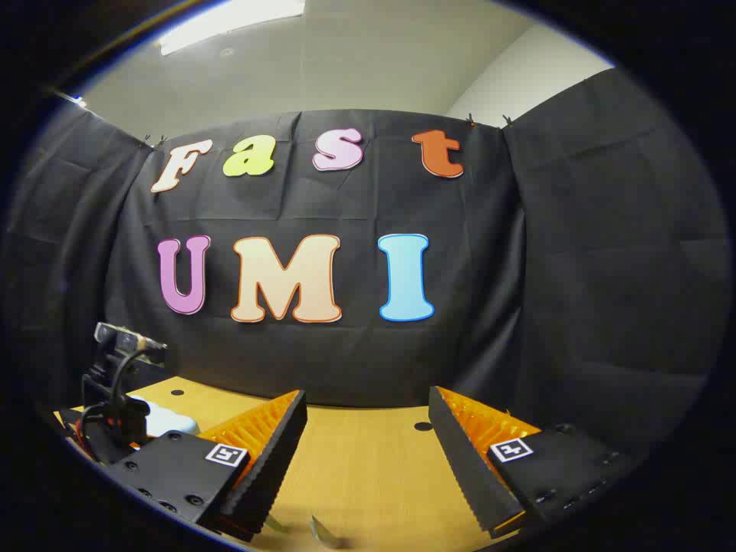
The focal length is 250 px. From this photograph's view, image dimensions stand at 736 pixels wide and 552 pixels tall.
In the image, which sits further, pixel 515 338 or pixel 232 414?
pixel 515 338

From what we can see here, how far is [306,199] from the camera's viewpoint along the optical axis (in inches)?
31.29

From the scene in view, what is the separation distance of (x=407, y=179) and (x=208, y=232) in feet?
2.49

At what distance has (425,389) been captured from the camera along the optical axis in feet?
2.42

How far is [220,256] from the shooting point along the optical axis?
738 mm

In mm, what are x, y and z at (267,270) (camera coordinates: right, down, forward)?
(-324, -22, 741)

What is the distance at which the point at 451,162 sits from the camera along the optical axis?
2.795ft

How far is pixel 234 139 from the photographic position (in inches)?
32.05

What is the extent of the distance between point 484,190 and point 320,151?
0.67m

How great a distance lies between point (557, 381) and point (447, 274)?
1.930 feet

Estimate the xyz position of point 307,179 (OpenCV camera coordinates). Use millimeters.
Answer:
(-221, -400, 808)

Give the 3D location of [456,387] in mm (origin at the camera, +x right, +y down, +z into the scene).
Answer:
(330, 470, 784)

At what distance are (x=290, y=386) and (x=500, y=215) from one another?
102.4 centimetres

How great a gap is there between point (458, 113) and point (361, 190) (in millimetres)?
1686

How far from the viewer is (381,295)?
764mm

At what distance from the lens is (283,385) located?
0.71m

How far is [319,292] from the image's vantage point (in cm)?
74.4

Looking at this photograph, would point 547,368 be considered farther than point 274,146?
No

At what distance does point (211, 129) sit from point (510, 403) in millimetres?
1977

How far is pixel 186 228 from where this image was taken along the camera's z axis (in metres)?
0.74
